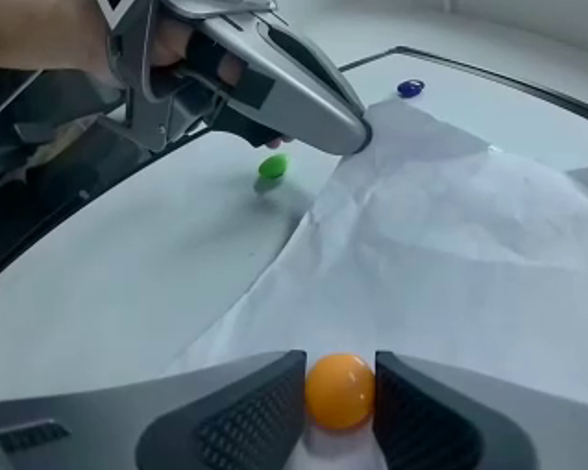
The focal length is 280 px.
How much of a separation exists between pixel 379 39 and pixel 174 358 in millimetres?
1909

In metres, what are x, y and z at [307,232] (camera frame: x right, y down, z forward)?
(0.009, -0.002, 0.180)

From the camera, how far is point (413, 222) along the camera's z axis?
14.9cm

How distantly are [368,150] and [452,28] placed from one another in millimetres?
1857

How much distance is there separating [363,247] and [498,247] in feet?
0.240

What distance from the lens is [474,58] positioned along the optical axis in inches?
38.21

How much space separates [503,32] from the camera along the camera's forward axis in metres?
1.069

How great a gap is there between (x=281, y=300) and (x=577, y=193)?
183 millimetres

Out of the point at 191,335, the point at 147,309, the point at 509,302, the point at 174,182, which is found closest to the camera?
the point at 509,302

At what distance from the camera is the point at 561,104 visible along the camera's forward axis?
16.2 centimetres

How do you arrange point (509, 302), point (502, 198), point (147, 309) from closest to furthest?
point (509, 302) < point (502, 198) < point (147, 309)

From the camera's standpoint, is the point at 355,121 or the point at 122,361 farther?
the point at 122,361

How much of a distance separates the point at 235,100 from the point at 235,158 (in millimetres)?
165

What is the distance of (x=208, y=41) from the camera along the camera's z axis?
123 mm

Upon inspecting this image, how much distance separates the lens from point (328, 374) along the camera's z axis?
0.381 ft

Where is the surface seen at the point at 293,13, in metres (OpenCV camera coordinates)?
(-0.098, -2.429, 2.615)

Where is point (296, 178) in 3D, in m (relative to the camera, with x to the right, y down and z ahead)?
(0.002, -0.046, 0.228)

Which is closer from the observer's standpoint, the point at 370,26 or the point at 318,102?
the point at 318,102

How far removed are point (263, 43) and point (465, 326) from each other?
0.169 meters

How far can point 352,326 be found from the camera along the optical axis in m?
0.128

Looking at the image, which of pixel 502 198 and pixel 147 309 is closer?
pixel 502 198

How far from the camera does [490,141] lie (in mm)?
169

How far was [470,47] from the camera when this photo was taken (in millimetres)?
1054
